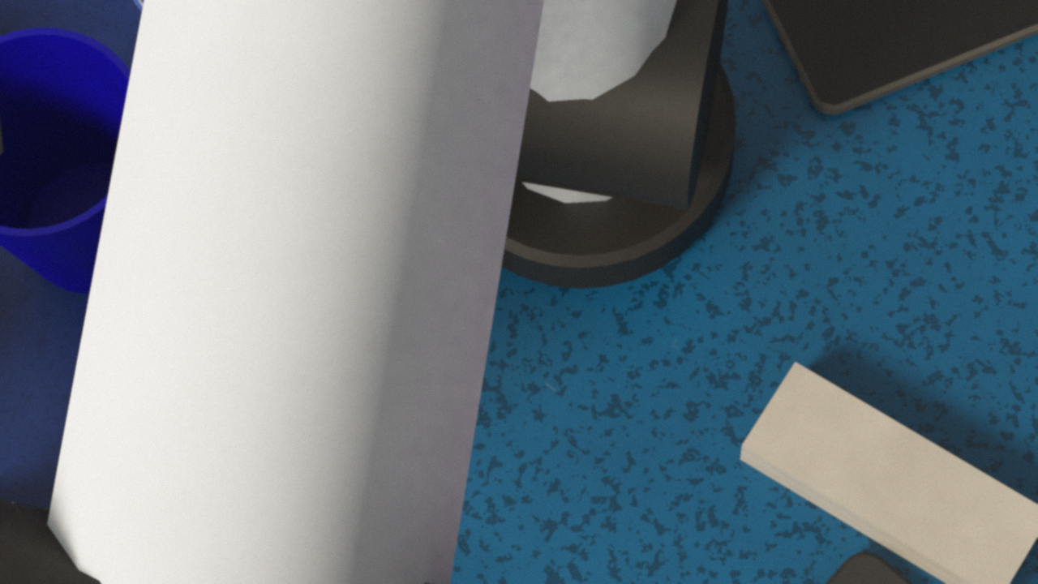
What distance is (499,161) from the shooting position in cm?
46.2

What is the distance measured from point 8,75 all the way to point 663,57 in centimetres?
27.6

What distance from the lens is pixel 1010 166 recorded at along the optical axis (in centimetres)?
106.4

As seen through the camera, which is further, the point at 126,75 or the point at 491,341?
the point at 491,341

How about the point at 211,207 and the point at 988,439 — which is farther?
the point at 988,439

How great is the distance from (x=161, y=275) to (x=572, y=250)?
593mm

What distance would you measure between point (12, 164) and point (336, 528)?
65.3 cm

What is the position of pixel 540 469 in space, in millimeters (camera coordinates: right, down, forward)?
(9, 75, 1032)

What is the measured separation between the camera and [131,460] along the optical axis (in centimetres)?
43.5

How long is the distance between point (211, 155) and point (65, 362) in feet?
2.089

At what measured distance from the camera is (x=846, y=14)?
108.3 cm

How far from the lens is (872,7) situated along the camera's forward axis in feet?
3.556

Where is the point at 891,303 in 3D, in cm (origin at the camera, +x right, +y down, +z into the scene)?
(16.0, 0.5, 104.7)

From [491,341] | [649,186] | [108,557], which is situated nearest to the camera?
[108,557]

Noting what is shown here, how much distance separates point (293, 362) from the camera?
0.431 m

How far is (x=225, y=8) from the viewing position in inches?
17.53

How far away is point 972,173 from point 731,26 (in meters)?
0.126

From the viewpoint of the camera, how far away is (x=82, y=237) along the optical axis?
0.979 m

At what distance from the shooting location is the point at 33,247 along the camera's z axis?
0.981 m

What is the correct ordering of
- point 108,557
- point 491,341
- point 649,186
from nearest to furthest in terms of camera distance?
point 108,557
point 649,186
point 491,341

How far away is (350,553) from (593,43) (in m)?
0.500

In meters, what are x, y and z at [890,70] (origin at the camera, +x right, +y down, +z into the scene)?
(0.163, -0.098, 1.074)
